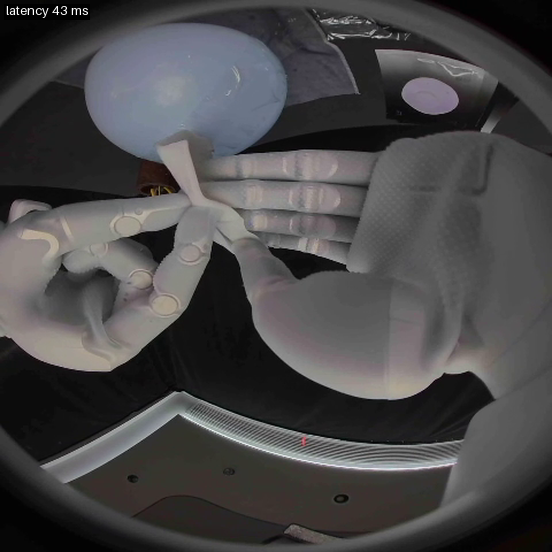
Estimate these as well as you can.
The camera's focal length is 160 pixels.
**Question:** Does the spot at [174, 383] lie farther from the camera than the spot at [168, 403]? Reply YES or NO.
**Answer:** YES

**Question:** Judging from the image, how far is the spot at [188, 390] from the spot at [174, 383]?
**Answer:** about 132 mm

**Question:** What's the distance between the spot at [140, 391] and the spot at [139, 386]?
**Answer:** about 50 mm

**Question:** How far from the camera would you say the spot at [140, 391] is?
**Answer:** about 842 mm

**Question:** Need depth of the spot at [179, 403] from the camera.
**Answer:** about 941 mm

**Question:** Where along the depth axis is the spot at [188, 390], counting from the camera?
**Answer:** about 1058 mm

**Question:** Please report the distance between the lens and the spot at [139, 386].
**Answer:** about 843 mm

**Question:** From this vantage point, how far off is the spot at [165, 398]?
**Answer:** about 954 mm

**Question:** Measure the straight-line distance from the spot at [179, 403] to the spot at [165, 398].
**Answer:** about 124 mm

